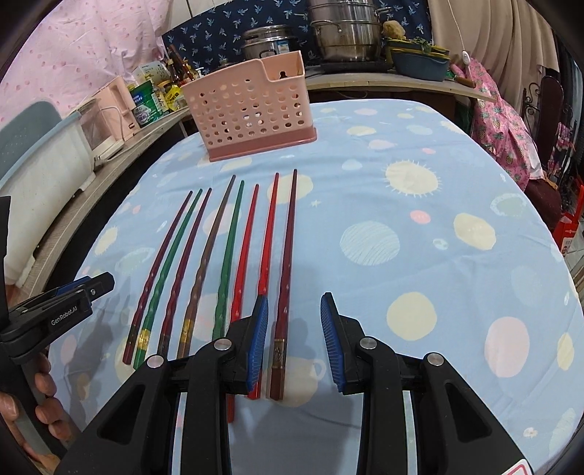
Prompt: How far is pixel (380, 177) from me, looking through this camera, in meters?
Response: 0.229 m

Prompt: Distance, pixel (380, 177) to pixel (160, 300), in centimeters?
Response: 25.9 cm

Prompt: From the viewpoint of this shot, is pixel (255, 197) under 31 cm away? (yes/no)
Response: yes

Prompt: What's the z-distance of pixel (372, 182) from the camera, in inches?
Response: 8.9 in

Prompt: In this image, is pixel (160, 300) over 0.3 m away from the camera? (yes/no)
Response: no

